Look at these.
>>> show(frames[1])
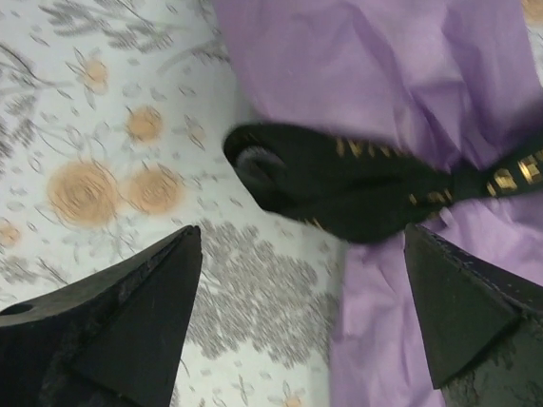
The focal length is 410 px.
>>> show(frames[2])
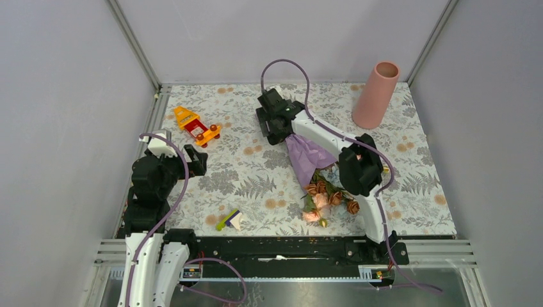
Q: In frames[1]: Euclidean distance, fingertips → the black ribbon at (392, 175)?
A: ~5.4 centimetres
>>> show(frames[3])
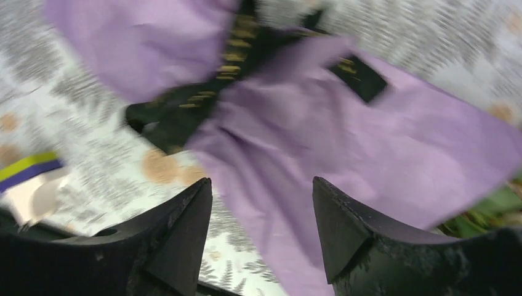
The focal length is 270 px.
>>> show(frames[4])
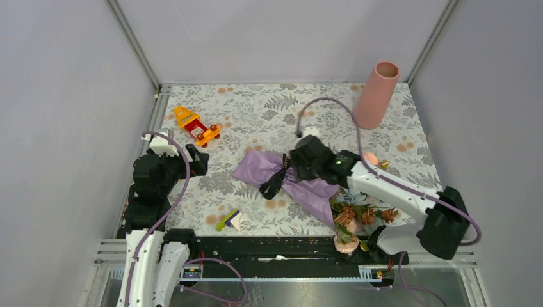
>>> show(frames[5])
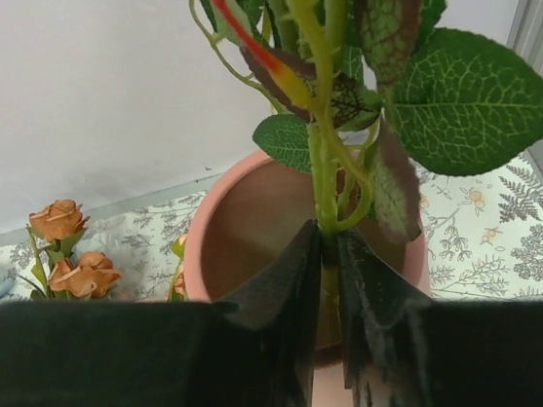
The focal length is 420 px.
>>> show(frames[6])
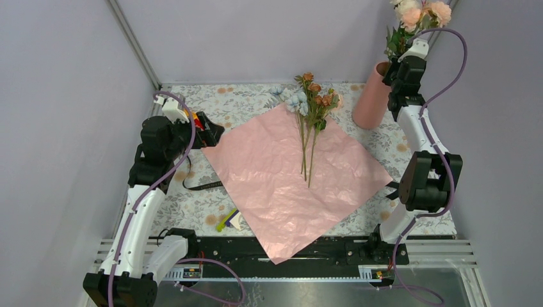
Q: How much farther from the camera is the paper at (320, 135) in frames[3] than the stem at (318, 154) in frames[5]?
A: 11.5 centimetres
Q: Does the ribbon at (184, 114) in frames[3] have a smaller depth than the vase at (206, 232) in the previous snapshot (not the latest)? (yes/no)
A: no
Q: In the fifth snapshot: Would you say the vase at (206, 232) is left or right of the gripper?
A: left
